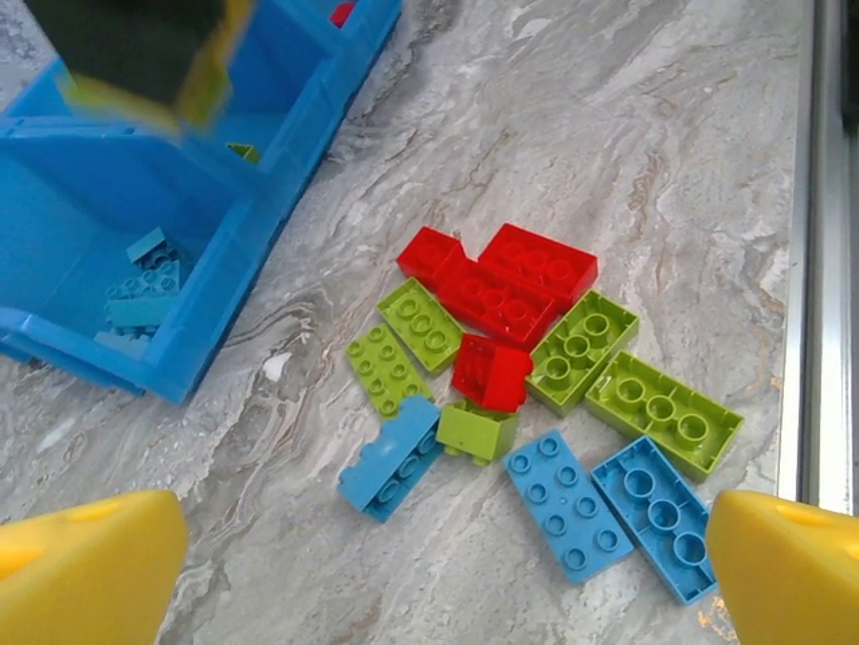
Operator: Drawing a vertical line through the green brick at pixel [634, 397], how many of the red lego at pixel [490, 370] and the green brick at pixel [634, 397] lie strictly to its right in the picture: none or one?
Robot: none
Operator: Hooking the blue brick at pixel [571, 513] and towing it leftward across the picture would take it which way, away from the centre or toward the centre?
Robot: toward the centre
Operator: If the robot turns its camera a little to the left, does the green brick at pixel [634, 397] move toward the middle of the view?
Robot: no
